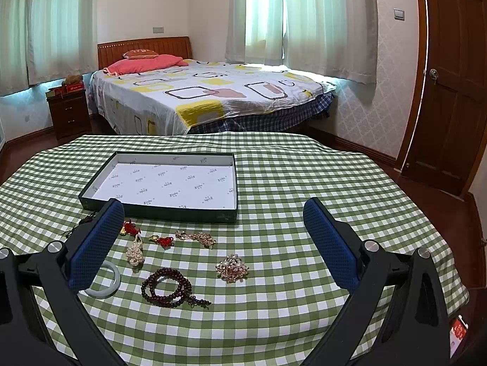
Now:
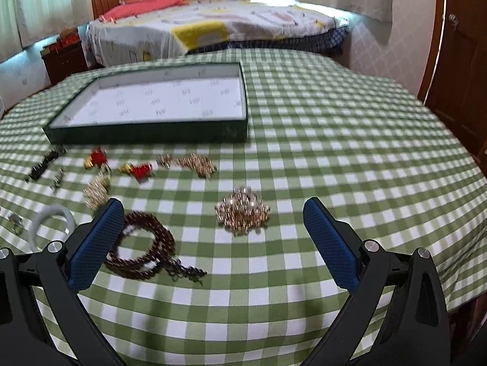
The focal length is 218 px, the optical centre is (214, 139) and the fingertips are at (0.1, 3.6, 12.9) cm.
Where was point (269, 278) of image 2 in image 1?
[247, 306]
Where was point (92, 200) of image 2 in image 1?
[134, 260]
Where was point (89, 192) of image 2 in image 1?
[130, 254]
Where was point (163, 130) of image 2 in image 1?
[177, 213]
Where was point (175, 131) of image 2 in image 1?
[186, 214]
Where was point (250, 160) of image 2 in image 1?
[238, 236]
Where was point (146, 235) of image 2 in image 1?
[173, 282]
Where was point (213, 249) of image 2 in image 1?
[214, 290]
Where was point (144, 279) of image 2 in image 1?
[173, 307]
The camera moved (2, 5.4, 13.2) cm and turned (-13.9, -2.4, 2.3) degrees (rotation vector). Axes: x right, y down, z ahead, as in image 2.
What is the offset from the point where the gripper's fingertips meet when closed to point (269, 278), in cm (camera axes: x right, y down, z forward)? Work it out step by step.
Same point in image 1: (247, 306)
Lens distortion: too large to triangulate
Depth ≈ 14.0 cm
Right of the camera ≈ 4.3 cm
Down from the camera ≈ 10.8 cm
From the fingertips = (right, down, depth) − fingertips = (4.3, 10.8, 14.0) − (0.1, 3.6, 12.9) = (4.2, 7.2, 1.1) cm
If I closed now, would that point be between the fingertips? no
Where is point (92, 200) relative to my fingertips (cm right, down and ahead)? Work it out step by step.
Same point in image 1: (134, 260)
Lens distortion: large, but it mostly cancels out here
Without the rotation = (134, 260) rotated by (13.9, 2.4, -2.3) degrees = (155, 199)
Disparity in x = 155 − 92 = 63 px
Pixels from centre = 155 − 214 = -59 px
Depth = (focal length × move right − pixels from centre × move ahead) / disparity = (218 × 2 − (-59) × 13.2) / 63 = (436 − (-778.8)) / 63 = 1214.8 / 63 = 19.3 cm
Right of the camera ≈ -12.6 cm
Down from the camera ≈ 6.3 cm
From the fingertips = (right, down, depth) − fingertips = (-12.6, 6.3, 19.3) − (0.1, 3.6, 12.9) = (-12.7, 2.7, 6.4) cm
If I closed now, would that point be between the fingertips? no
